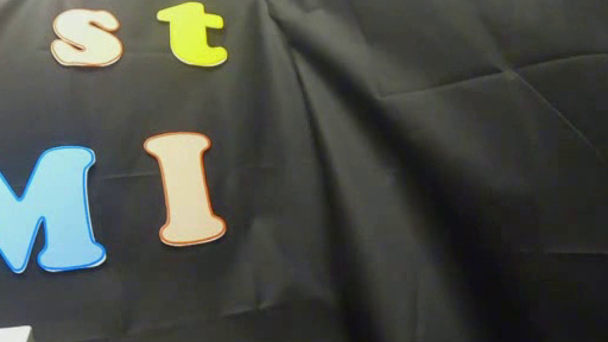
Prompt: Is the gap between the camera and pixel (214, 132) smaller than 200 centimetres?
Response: yes

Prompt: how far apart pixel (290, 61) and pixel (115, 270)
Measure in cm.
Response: Best guess: 84.2 centimetres.

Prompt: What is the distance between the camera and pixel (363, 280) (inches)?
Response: About 32.8 inches from the camera.

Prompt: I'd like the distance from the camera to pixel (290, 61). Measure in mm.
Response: It's about 1142 millimetres away.

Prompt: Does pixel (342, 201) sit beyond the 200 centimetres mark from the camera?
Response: no

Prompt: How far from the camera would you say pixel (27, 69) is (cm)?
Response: 71.8 centimetres or so.

